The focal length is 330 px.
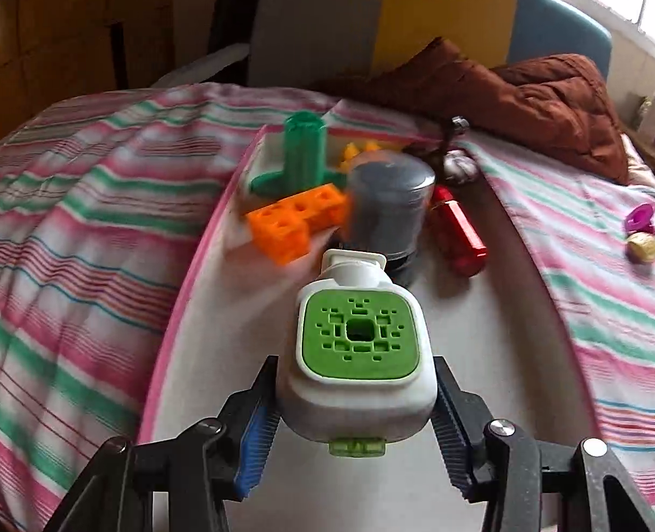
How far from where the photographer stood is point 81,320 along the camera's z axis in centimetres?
15.9

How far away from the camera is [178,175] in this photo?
10.64 inches

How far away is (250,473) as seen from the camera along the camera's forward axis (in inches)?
2.79

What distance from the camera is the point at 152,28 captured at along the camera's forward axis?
912 millimetres

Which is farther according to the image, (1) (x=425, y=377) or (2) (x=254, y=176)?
(2) (x=254, y=176)

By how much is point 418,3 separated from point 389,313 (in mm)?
965

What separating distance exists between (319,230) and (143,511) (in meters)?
0.179

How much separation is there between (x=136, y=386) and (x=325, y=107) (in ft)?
1.199

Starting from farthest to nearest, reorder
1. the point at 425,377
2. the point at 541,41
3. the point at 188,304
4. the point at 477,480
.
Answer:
the point at 541,41, the point at 188,304, the point at 425,377, the point at 477,480

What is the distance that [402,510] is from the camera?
10.5cm

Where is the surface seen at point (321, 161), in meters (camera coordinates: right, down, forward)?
(-0.005, -0.072, 0.223)

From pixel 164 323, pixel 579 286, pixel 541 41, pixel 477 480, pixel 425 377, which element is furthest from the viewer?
pixel 541 41

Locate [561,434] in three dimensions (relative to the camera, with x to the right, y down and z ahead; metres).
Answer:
(0.115, 0.085, 0.118)

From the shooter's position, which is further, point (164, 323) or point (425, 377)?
point (164, 323)

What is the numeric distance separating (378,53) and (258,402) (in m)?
0.971

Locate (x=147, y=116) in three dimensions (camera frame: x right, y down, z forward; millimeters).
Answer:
(-251, -206, 374)

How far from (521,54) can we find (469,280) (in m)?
0.917

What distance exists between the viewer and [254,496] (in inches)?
4.22

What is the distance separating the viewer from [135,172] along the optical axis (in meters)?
0.279

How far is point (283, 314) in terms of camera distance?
0.170 meters

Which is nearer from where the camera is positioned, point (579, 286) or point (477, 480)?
point (477, 480)

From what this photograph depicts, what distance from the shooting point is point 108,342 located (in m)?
0.152

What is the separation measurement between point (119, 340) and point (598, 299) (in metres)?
0.336
